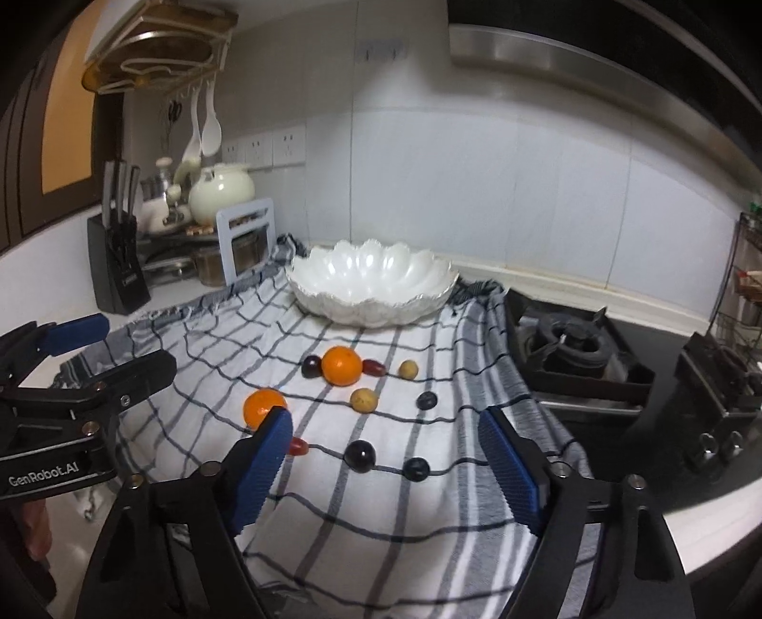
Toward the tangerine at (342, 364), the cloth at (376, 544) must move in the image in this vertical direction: up.
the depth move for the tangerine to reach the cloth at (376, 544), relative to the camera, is closer
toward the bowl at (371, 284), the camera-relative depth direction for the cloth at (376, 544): farther
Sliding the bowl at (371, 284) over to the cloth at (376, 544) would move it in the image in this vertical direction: down.
